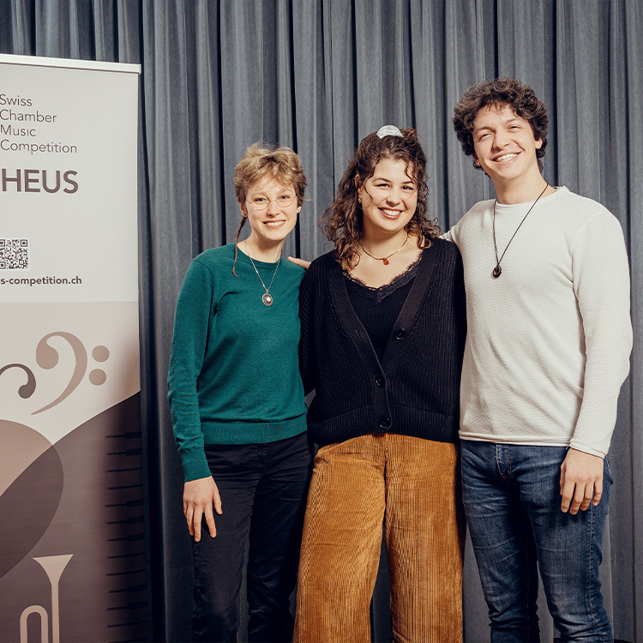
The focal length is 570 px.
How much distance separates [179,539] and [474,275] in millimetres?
1521

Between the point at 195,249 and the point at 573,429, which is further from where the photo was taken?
the point at 195,249

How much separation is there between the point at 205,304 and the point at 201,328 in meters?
0.06

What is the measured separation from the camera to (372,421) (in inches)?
55.4

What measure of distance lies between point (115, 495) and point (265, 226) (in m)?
0.97

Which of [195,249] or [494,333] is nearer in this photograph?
[494,333]

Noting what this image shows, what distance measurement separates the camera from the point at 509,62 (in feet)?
7.71

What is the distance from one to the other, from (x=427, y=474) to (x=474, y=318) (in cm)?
40

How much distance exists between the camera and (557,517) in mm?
1315

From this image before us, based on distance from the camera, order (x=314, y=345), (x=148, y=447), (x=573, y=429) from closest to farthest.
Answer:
(x=573, y=429) → (x=314, y=345) → (x=148, y=447)

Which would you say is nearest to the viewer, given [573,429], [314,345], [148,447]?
[573,429]

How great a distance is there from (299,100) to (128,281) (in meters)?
1.02

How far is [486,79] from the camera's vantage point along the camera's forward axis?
7.77 ft

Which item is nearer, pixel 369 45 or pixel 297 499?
pixel 297 499

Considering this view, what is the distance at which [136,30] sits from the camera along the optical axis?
219 cm

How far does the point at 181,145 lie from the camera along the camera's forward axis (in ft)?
7.25

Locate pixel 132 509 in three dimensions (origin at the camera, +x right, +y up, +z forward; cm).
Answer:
(-59, -59, 180)

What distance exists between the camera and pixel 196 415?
1437 millimetres

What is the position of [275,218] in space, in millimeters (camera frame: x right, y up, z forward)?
(-121, 273, 1512)

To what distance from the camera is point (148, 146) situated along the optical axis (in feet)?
7.24

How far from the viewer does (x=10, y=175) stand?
166 cm

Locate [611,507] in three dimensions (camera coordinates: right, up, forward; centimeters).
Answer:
(119, -76, 235)

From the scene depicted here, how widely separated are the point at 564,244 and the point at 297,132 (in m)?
1.27
